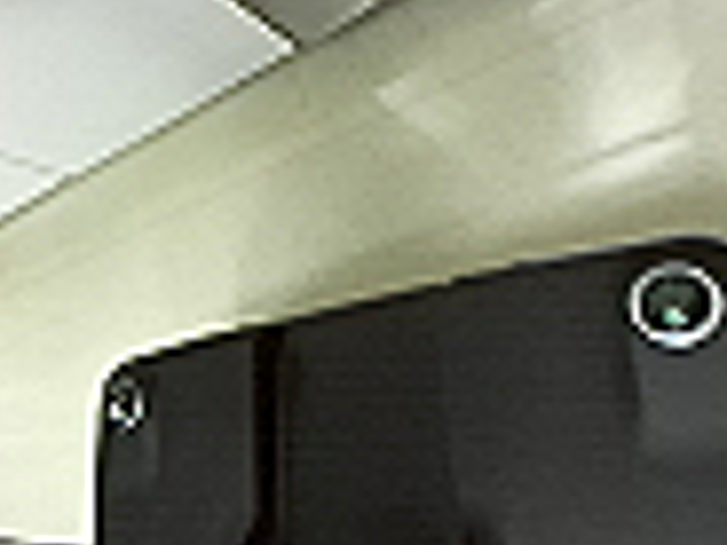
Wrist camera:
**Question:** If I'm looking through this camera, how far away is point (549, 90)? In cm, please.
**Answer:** about 88.5cm

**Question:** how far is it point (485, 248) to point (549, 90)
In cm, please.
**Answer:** about 19.8cm

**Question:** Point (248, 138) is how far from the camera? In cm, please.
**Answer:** about 109.4cm

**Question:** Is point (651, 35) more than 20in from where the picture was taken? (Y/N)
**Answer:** Y

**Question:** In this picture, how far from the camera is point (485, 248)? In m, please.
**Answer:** about 0.891m

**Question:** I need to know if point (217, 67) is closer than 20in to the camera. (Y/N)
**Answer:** N

